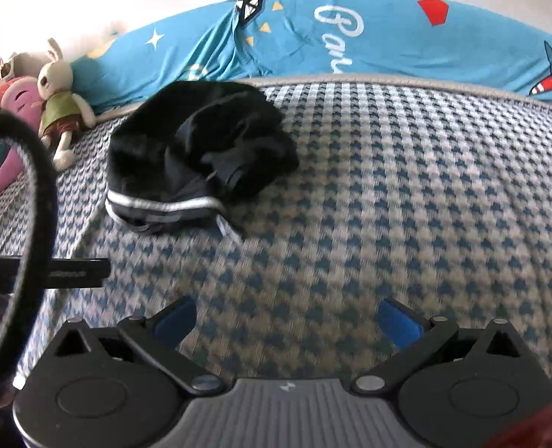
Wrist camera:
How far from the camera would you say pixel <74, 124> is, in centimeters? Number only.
45.4
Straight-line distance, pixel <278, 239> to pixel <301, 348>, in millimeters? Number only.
96
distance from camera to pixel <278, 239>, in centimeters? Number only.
23.7
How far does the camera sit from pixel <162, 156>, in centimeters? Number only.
26.4
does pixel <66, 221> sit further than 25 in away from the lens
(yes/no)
No.
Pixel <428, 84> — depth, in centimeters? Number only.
37.6
